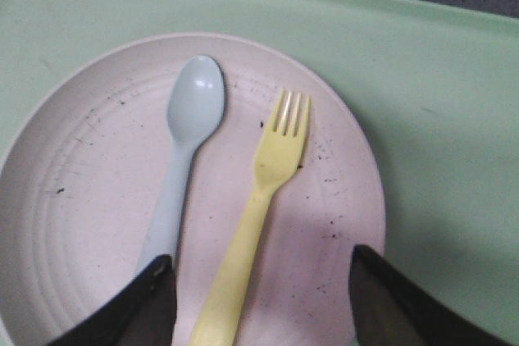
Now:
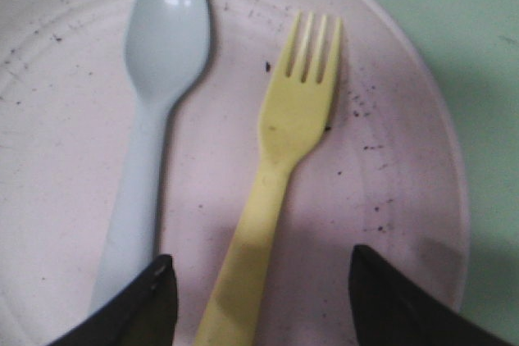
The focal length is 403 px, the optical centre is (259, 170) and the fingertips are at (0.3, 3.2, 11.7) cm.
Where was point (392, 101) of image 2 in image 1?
[342, 150]
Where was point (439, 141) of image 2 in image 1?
[369, 177]
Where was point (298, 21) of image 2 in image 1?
[282, 96]
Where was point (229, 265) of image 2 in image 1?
[227, 257]
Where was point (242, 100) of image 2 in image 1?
[243, 146]
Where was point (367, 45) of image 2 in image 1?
[326, 112]
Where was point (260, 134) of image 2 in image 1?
[254, 169]
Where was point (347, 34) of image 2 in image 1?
[313, 105]
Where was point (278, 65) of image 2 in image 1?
[268, 123]
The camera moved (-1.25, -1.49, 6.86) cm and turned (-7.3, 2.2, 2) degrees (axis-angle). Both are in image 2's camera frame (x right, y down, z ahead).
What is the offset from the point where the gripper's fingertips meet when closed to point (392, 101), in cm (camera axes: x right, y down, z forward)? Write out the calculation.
In image 1: (342, 150)
Lens distortion: small
Corrected for the turn = (342, 150) rotated by (7.3, -2.2, -2) degrees = (325, 96)
Shift in x = 325 - 392 = -67 px
Pixels from centre = 325 - 259 = 66 px
Depth = (focal length * move right - pixels from centre * move ahead) / shift = (403 * (-1.25) - 66 * 6.86) / (-67) = (-503.75 - 452.76) / (-67) = -956.51 / (-67) = 14.3 cm
Right of the camera = (x - centre x) * depth / focal length = (392 - 259) * 14.3 / 403 = 4.7 cm
Down from the camera = (y - centre y) * depth / focal length = (101 - 170) * 14.3 / 403 = -2.4 cm
Offset = (right, down, depth) - fingertips = (4.7, -2.4, 14.3) - (0.3, 3.2, 11.7) = (4.4, -5.6, 2.6) cm
If I closed now, would that point be between the fingertips? no
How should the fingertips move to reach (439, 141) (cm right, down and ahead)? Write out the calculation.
In image 1: (369, 177)
Lens distortion: small
Corrected for the turn = (369, 177) rotated by (7.3, -2.2, -2) degrees = (352, 122)
Shift in x = 352 - 439 = -87 px
Pixels from centre = 352 - 259 = 93 px
Depth = (focal length * move right - pixels from centre * move ahead) / shift = (403 * (-1.25) - 93 * 6.86) / (-87) = (-503.75 - 637.98) / (-87) = -1141.73 / (-87) = 13.1 cm
Right of the camera = (x - centre x) * depth / focal length = (439 - 259) * 13.1 / 403 = 5.9 cm
Down from the camera = (y - centre y) * depth / focal length = (141 - 170) * 13.1 / 403 = -0.9 cm
Offset = (right, down, depth) - fingertips = (5.9, -0.9, 13.1) - (0.3, 3.2, 11.7) = (5.6, -4.1, 1.4) cm
If I closed now, would that point be between the fingertips? no
